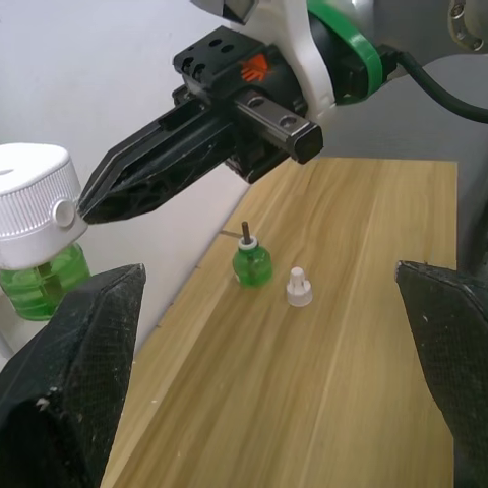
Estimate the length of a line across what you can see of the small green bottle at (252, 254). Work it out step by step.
Real span ≈ 4.0 cm
Edges: (235, 254), (269, 254)
Apparent span = 269 - 235 = 34 px
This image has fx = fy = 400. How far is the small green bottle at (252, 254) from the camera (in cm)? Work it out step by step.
Depth = focal length * real span / apparent span = 400 * 4.0 / 34 = 47.1 cm
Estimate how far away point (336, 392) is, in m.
0.344
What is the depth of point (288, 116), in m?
0.158
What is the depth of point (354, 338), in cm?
38.5
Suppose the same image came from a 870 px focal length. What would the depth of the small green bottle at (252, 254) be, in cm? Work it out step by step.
Depth = focal length * real span / apparent span = 870 * 4.0 / 34 = 102.4 cm
